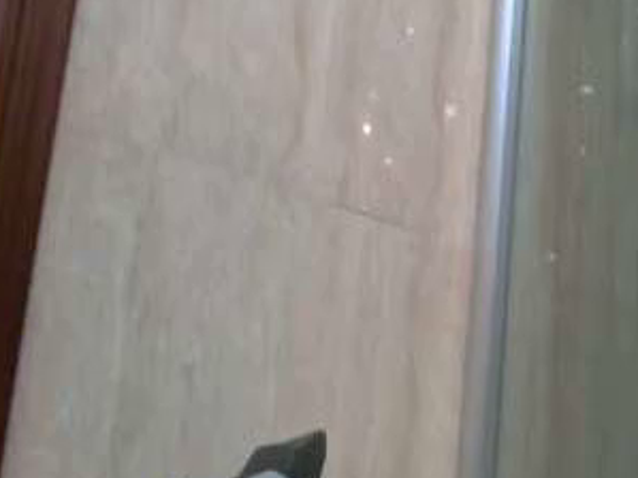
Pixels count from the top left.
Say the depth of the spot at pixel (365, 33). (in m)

Roughly 0.834 metres from the viewpoint.

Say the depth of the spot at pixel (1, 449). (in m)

I'd estimate 0.624 metres.

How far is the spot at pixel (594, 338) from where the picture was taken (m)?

0.790 metres, roughly.

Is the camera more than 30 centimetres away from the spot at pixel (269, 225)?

yes

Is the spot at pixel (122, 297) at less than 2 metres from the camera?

yes

